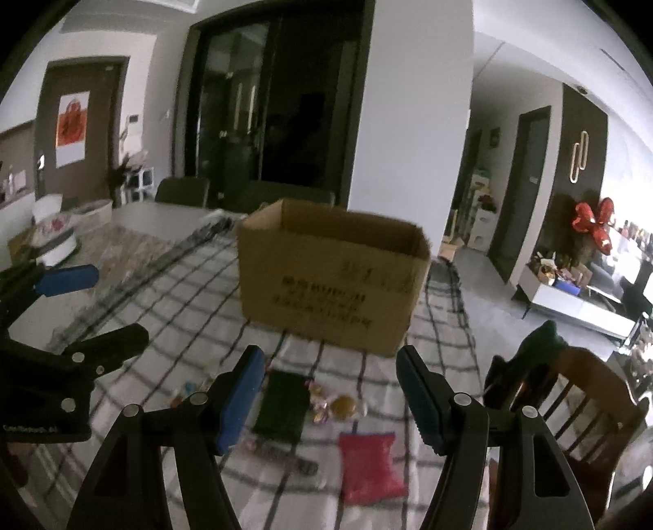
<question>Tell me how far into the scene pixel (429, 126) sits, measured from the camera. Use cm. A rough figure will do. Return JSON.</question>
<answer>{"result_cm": 109}</answer>
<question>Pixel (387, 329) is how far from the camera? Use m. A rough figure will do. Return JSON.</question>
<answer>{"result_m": 0.30}</answer>
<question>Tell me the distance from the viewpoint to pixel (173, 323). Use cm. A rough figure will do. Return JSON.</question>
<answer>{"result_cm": 32}</answer>
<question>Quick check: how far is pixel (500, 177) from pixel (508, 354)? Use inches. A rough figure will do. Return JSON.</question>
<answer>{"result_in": 106}</answer>
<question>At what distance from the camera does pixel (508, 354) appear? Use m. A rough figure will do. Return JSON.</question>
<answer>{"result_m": 1.33}</answer>
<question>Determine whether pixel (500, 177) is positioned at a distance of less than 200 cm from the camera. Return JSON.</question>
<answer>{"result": false}</answer>
